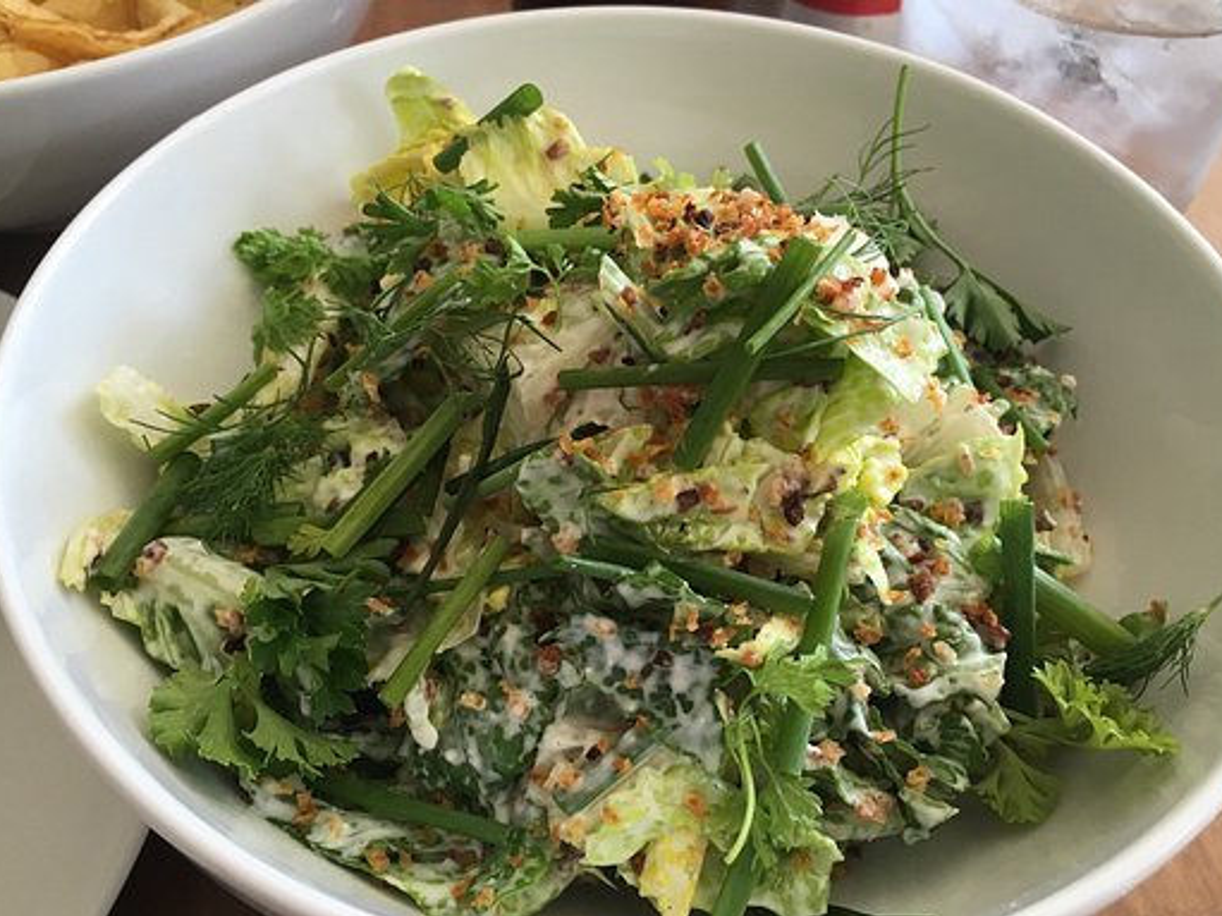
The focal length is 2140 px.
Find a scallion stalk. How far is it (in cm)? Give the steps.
Position in the image: (697, 374)
Edge pixels: (558, 379), (842, 367)
Size in pixels = √((842 − 558)² + (379 − 367)²) = 284 px
True size ≈ 4.5 cm
Distance from the camera = focal length × true size / size in pixels = 2140 × 4.5 / 284 = 33.9 cm
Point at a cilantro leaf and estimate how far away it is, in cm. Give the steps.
Position in the image: (235, 725)
Edge pixels: (151, 697), (347, 761)
Size in pixels = √((347 − 151)² + (761 − 697)²) = 206 px
True size ≈ 3.2 cm
Distance from the camera = focal length × true size / size in pixels = 2140 × 3.2 / 206 = 33.2 cm
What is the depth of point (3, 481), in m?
0.343
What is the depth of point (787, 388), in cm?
34.1
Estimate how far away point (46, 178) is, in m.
0.425
